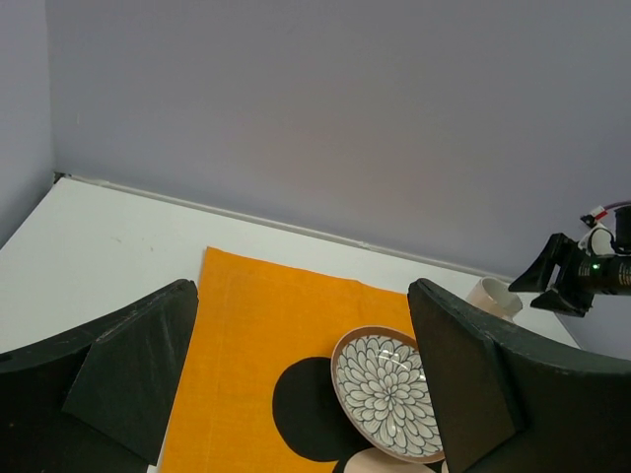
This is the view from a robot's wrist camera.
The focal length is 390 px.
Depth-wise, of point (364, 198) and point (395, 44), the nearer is point (395, 44).
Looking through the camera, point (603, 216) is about 24 inches away.
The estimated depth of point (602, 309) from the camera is 35 inches.
